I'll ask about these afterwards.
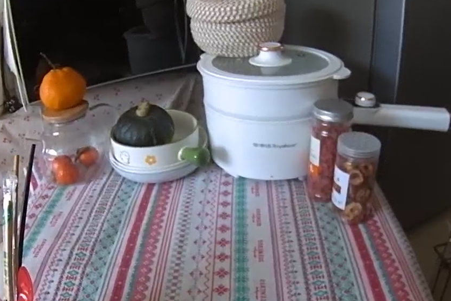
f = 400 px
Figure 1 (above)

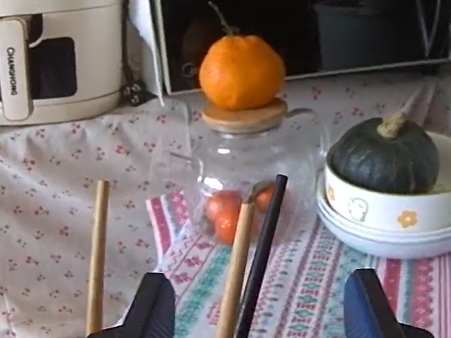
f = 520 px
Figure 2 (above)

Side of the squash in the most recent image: right.
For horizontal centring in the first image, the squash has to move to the right.
